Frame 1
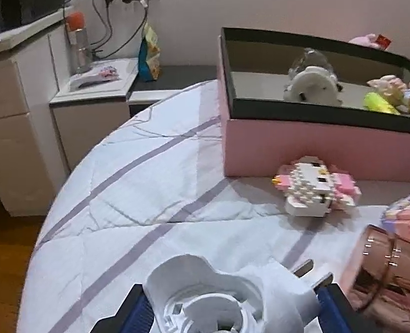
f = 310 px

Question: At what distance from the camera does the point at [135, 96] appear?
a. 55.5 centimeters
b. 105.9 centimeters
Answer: b. 105.9 centimeters

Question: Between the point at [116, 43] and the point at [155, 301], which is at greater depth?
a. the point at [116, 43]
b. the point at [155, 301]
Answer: a. the point at [116, 43]

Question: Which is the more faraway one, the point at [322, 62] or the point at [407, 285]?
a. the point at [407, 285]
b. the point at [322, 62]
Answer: b. the point at [322, 62]

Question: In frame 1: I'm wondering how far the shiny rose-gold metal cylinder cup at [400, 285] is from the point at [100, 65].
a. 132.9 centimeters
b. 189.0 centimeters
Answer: a. 132.9 centimeters

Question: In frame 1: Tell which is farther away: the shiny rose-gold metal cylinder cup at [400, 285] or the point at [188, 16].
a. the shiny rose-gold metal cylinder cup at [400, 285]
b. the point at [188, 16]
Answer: b. the point at [188, 16]

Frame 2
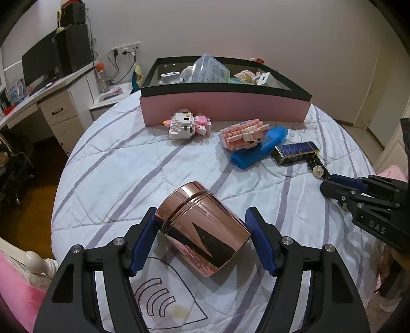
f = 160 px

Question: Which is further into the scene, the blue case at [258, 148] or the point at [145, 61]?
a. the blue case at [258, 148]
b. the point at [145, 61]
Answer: b. the point at [145, 61]

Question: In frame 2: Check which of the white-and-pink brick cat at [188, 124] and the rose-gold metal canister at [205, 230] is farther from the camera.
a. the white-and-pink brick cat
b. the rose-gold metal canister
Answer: a. the white-and-pink brick cat

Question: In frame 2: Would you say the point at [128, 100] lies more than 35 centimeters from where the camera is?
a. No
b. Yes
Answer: a. No

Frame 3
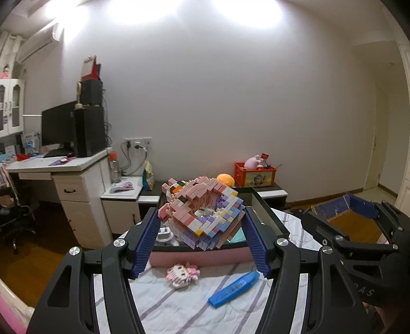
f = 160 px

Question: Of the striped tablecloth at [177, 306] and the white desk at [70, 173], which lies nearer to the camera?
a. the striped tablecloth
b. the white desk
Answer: a. the striped tablecloth

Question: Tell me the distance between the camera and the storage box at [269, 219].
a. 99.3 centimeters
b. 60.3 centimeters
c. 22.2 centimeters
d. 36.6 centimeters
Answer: d. 36.6 centimeters

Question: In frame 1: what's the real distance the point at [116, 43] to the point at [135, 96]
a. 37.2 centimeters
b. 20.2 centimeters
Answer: a. 37.2 centimeters

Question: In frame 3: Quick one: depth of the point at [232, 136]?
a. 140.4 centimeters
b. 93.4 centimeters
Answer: a. 140.4 centimeters

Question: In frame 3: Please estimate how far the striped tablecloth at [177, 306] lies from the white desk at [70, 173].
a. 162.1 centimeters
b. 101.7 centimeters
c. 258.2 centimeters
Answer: b. 101.7 centimeters

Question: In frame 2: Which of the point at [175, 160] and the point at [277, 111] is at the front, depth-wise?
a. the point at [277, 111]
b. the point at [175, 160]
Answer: b. the point at [175, 160]

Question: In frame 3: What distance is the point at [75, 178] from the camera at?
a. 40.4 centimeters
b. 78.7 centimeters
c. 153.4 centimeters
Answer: b. 78.7 centimeters

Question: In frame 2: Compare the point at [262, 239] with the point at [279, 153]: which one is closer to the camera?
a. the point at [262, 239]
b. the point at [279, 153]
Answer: a. the point at [262, 239]

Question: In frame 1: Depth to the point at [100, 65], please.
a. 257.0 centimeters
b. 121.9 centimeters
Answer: b. 121.9 centimeters

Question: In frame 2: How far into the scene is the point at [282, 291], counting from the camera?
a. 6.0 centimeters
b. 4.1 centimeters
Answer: b. 4.1 centimeters

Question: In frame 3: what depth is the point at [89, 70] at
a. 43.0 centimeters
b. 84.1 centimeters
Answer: b. 84.1 centimeters

